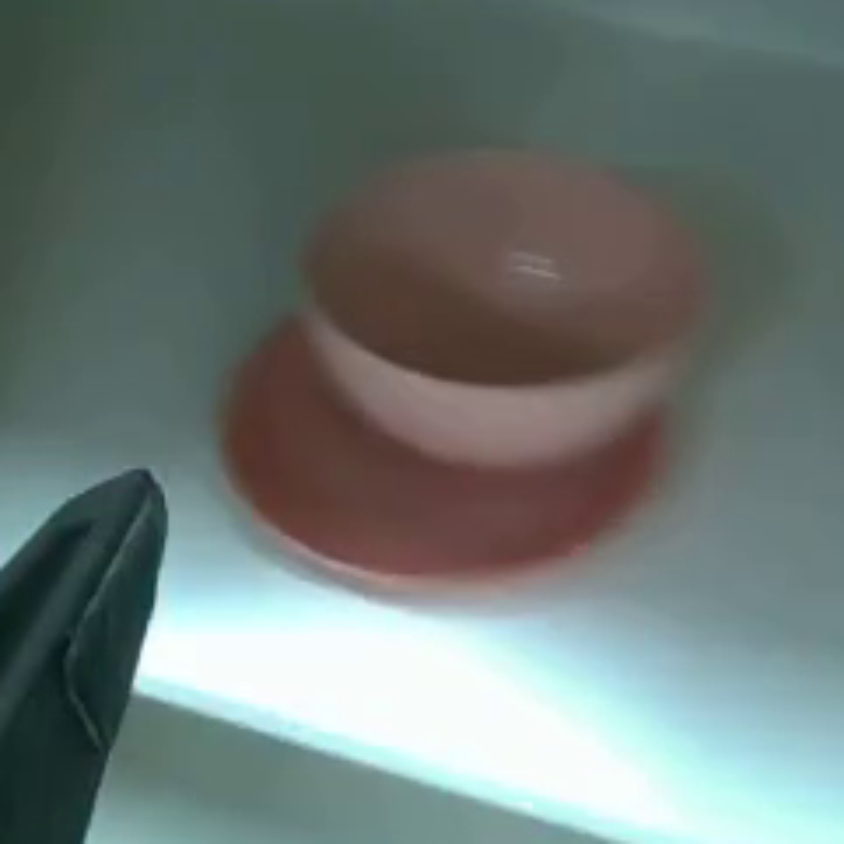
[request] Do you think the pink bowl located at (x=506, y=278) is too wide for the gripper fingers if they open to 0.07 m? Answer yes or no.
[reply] Yes
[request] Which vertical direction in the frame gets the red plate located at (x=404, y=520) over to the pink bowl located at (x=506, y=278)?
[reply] Up
